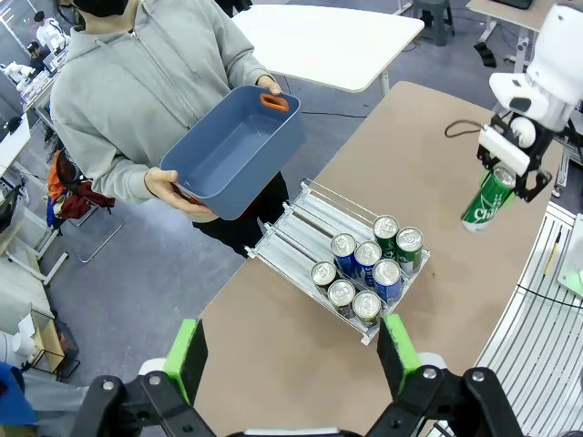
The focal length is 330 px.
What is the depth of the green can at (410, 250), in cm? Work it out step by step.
Physical size ≈ 4.8 cm
Edges: (397, 250), (422, 250)
Size in the image = 422 - 397 = 25 px
Distance from the camera = focal length * physical size / size in the image = 330 * 4.8 / 25 = 63.4 cm
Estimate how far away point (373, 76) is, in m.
1.07
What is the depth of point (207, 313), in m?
0.80
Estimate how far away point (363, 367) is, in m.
0.63
